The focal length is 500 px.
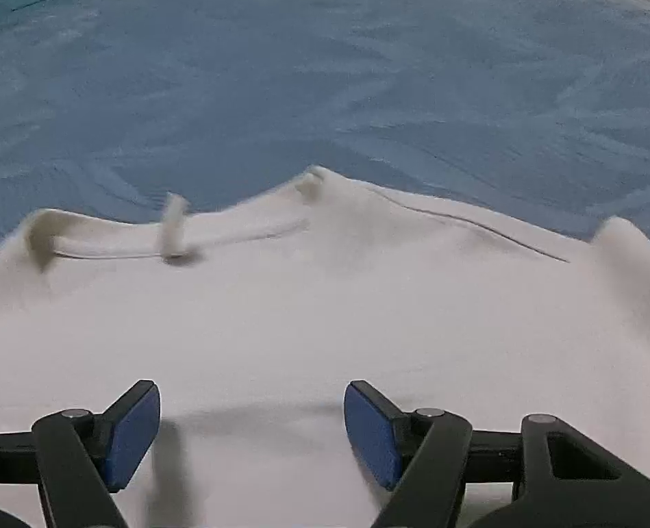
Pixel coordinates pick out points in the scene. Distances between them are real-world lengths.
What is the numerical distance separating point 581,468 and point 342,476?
0.266 feet

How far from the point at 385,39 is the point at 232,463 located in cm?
40.2

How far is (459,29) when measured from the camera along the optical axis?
445 mm

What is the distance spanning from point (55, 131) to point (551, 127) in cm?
38.7

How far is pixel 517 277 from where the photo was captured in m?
0.196

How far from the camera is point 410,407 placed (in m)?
0.159

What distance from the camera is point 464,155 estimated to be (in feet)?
0.909

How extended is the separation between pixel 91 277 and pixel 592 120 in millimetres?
306

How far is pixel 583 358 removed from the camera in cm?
16.3

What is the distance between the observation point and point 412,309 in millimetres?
191

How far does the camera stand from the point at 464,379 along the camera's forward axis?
164mm

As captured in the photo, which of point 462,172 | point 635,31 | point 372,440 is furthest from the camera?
point 635,31

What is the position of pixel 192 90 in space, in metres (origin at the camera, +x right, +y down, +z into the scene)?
(-0.108, -0.147, 0.411)

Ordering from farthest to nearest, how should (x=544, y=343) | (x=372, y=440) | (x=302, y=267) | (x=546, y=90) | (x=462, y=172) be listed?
(x=546, y=90) > (x=462, y=172) > (x=302, y=267) > (x=544, y=343) > (x=372, y=440)

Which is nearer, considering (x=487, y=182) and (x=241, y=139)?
(x=487, y=182)

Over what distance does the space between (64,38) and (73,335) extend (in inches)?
27.47

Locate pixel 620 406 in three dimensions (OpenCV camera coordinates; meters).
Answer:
(0.098, 0.045, 0.146)

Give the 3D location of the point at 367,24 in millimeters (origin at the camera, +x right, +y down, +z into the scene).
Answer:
(48, -238, 482)

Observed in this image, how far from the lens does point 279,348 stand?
0.184 meters

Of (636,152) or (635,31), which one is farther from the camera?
(635,31)

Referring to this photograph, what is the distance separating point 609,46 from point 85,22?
0.785 m

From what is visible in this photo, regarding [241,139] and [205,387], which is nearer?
[205,387]

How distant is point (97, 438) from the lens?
3.49 inches
